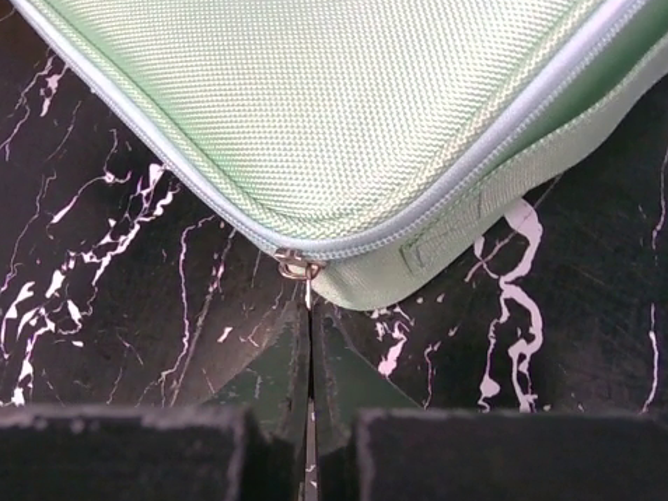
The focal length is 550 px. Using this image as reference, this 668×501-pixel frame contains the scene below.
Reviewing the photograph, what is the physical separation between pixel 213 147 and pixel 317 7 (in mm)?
42

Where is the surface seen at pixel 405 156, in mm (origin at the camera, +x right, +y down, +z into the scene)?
(15, -20, 119)

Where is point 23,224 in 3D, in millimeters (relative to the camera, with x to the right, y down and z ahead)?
(-168, -14, 289)

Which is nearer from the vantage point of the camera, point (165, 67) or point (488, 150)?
point (488, 150)

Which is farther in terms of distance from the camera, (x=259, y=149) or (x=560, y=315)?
(x=560, y=315)

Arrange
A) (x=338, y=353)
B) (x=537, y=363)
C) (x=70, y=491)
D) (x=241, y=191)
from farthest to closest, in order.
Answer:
(x=537, y=363) > (x=241, y=191) > (x=338, y=353) > (x=70, y=491)

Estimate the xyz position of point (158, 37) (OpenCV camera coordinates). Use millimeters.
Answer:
(-48, -58, 147)

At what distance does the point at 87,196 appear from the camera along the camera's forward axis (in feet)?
0.931

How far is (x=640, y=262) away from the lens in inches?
8.35

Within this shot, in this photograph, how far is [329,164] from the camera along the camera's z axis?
0.406 feet

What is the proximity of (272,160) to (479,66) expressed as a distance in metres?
0.051

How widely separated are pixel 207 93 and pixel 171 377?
15.1cm

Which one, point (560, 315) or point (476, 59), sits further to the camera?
point (560, 315)

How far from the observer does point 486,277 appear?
22.4 centimetres

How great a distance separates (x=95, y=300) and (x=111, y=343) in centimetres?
2.4

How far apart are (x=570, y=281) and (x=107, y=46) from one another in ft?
0.601

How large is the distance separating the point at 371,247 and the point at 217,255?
5.75 inches

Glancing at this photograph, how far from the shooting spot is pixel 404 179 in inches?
4.65

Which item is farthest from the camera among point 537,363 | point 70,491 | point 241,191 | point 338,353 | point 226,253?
point 226,253

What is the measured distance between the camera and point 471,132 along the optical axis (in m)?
0.117

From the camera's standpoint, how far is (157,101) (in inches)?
5.63

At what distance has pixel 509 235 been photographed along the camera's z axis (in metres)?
0.227

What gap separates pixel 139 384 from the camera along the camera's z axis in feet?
0.816
